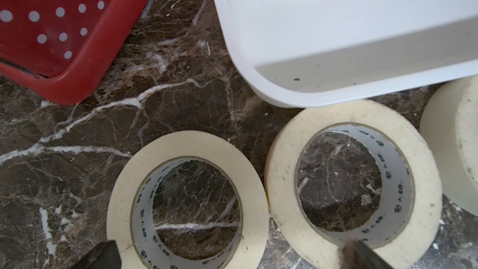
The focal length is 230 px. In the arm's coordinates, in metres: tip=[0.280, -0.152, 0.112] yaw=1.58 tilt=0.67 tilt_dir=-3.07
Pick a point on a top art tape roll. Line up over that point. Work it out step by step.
Top art tape roll: at (454, 138)
Going straight down, the gripper lands at: (236, 217)
Offset right in the picture ≈ 0.153 m
Offset up in the picture ≈ 0.051 m
Picture right, in the arm's axes = (cos(yaw), sin(yaw)) = (cos(1.58), sin(1.58)) = (-0.009, 1.000)
Picture up, in the arm's axes = (-sin(yaw), cos(yaw)) = (-1.000, -0.009)
Move = offset right × picture right + offset up × picture up = 0.153 × (-0.009, 1.000) + 0.051 × (-1.000, -0.009) = (-0.052, 0.153) m
New position = tip + move = (0.280, -0.152) + (-0.052, 0.153) = (0.228, 0.001) m
Distance to move = √((-0.052)² + 0.153²) = 0.162 m
Lined up before the move (within 0.02 m)? 0.162 ≥ 0.02, so no
